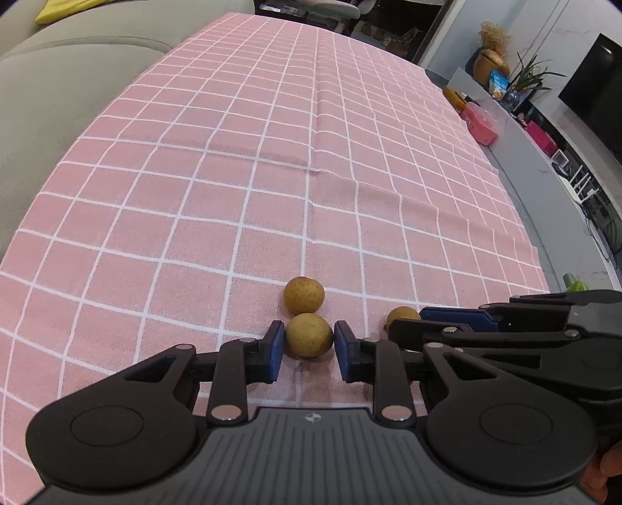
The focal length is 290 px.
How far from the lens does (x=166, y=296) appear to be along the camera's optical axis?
15.8 centimetres

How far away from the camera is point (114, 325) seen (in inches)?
5.39

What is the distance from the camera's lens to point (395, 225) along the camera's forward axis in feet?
0.84

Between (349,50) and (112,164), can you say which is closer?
(112,164)

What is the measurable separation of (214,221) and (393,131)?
0.29m

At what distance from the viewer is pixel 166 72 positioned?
297mm

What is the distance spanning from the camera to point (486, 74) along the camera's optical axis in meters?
1.64

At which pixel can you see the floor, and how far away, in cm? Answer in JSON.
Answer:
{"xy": [526, 206], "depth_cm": 135.3}

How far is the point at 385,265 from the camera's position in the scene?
22.6 cm

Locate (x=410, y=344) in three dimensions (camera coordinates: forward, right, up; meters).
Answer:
(0.151, 0.054, -0.049)

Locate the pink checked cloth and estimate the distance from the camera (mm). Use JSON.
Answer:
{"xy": [272, 163], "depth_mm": 247}

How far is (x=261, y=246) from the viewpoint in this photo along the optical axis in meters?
0.20

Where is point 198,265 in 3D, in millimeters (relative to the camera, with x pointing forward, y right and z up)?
(176, -74, -5)

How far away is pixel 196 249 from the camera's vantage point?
18.1 centimetres

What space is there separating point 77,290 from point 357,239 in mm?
210

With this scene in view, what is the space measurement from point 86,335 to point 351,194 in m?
0.24

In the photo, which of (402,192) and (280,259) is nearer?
(280,259)

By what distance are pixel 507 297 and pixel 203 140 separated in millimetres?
348
